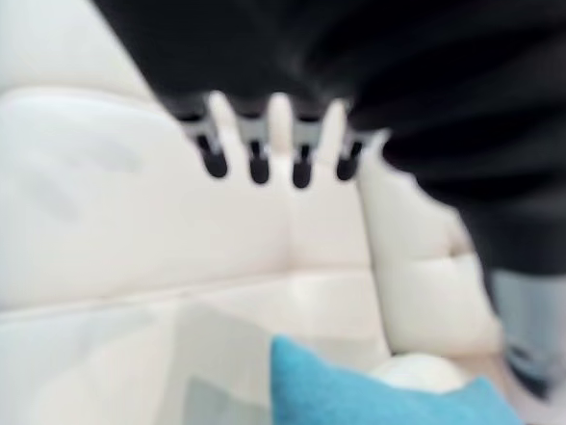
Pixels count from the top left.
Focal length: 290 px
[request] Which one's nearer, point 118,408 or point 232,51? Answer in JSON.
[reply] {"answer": "point 232,51"}
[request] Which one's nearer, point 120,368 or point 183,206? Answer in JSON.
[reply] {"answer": "point 120,368"}
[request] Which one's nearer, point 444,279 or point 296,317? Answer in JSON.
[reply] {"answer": "point 296,317"}
